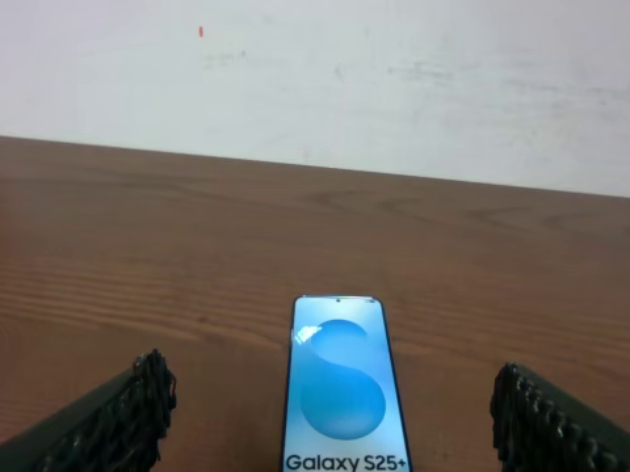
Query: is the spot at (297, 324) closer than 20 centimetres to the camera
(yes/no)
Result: no
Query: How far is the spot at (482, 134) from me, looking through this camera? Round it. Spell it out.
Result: fifty-seven centimetres
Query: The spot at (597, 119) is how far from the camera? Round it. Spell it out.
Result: fifty-five centimetres
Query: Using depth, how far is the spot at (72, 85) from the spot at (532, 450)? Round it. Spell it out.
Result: sixty-nine centimetres
